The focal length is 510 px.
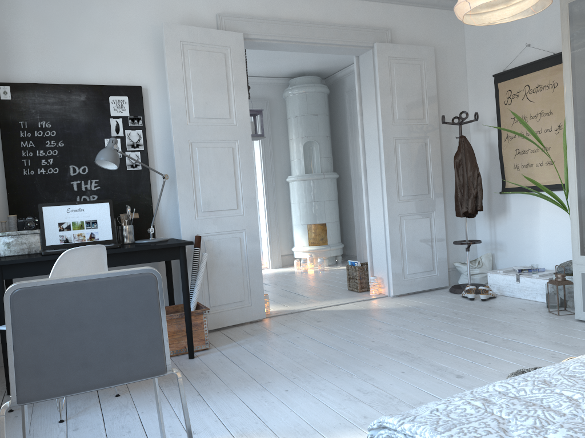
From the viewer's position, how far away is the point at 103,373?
5.05 ft

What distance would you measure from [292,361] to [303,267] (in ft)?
12.7

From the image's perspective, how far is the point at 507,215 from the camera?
4.85 meters

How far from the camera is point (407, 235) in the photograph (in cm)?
476

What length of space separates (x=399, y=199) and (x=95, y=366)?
3635 millimetres

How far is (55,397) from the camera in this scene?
4.95ft

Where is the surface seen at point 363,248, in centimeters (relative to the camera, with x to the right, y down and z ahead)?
(102, 30, 731)

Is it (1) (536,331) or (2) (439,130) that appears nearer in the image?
(1) (536,331)

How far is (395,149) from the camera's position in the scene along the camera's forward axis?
4700 mm

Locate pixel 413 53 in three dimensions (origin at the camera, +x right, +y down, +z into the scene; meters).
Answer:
(1.14, -1.64, 4.76)

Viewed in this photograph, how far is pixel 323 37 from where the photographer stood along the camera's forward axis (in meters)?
4.42

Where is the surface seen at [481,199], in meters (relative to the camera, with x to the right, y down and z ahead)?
(1.70, -0.26, 4.57)

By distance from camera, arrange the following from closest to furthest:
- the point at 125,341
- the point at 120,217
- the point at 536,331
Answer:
the point at 125,341 → the point at 536,331 → the point at 120,217

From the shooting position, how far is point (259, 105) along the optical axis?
739cm

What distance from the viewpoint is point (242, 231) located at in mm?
4074

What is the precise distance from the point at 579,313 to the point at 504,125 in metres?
2.02

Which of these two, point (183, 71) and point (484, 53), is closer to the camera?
point (183, 71)

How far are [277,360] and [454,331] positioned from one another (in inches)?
48.7

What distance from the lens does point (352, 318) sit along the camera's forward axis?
403 cm

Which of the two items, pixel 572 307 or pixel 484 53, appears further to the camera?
pixel 484 53

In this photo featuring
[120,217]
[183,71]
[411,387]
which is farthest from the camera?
[183,71]

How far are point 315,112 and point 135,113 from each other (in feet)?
12.5

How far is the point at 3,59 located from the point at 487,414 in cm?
377
